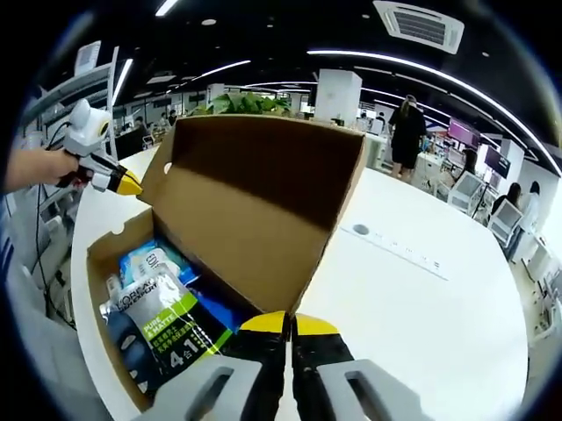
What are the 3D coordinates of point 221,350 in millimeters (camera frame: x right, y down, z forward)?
(-60, 112, 132)

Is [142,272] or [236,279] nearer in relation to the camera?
[236,279]

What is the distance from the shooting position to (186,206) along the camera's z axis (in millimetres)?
223

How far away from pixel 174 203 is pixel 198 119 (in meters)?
0.128

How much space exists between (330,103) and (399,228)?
5.385 metres

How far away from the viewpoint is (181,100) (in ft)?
15.096

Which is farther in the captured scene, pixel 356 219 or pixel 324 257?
pixel 356 219

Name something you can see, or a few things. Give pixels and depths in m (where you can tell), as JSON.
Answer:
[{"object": "lid", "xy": [263, 193], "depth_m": 0.182}, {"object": "box", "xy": [105, 250]}]

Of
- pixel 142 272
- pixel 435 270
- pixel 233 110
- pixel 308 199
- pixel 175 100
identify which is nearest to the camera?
pixel 308 199

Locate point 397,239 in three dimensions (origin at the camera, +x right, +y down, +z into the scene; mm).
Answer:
(265, 34, 396)

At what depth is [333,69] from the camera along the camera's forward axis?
149.58 inches

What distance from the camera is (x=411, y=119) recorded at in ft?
5.742

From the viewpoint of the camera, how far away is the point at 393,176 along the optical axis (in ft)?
7.758

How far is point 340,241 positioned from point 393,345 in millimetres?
233

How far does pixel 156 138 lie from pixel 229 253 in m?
5.913

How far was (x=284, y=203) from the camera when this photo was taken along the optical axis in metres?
0.171

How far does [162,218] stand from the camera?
241 millimetres

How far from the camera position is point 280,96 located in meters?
5.391
